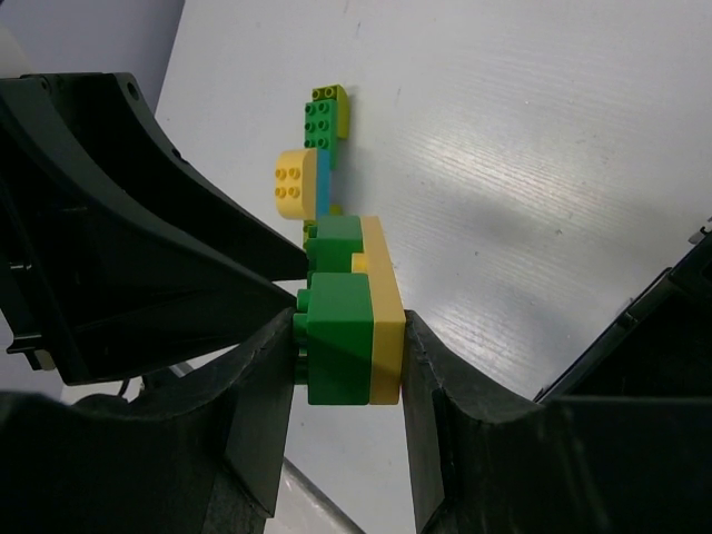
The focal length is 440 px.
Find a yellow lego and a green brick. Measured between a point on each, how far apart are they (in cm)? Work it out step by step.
Yellow lego: at (295, 172), depth ≈ 37.0 cm
Green brick: at (319, 114), depth ≈ 40.6 cm
Gap in the image plane ≈ 6.5 cm
Depth gap = 40.6 - 37.0 = 3.6 cm
Distance = √(gap in the image plane² + depth gap²) = √(6.5² + 3.6²) = 7.4 cm
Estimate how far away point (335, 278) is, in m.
0.15
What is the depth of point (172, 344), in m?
0.17
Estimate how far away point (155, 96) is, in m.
0.63
